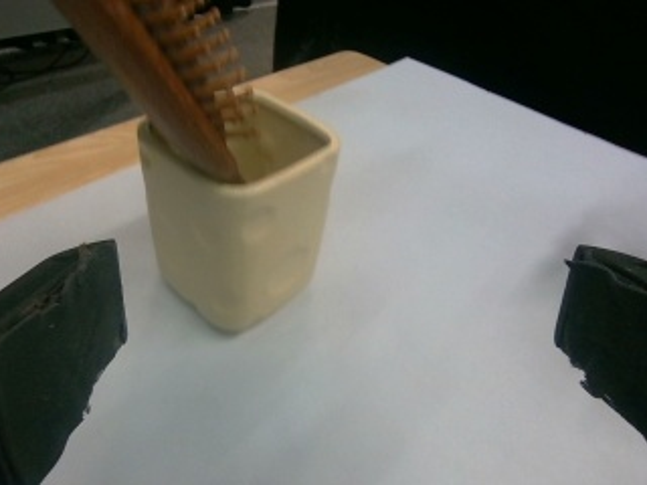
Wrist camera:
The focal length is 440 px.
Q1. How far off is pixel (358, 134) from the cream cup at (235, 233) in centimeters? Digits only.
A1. 28.5

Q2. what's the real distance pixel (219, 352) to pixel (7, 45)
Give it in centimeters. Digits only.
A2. 160.9

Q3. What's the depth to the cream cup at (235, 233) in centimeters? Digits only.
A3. 19.9

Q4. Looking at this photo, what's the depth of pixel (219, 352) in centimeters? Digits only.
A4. 25.1

